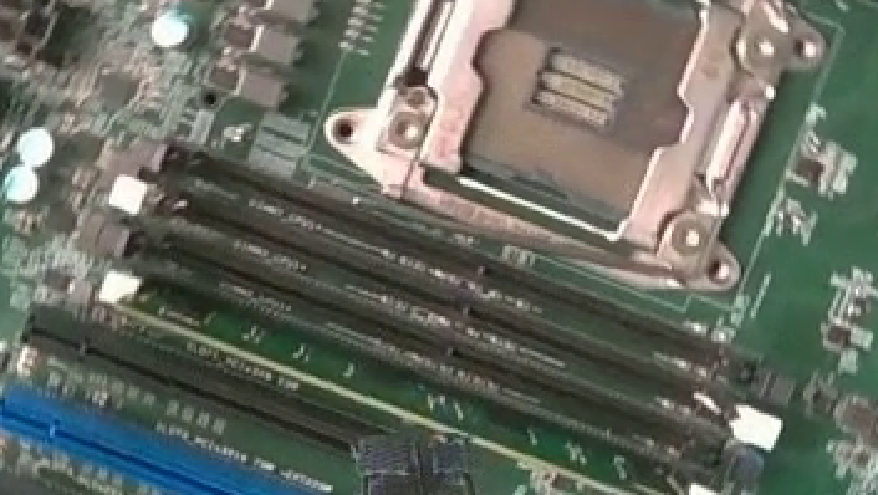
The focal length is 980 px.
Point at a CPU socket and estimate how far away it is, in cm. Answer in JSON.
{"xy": [580, 88], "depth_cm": 22.9}
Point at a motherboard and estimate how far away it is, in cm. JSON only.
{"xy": [463, 46], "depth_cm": 22.4}
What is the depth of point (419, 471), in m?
0.132
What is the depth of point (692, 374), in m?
0.228
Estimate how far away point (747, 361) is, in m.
0.222
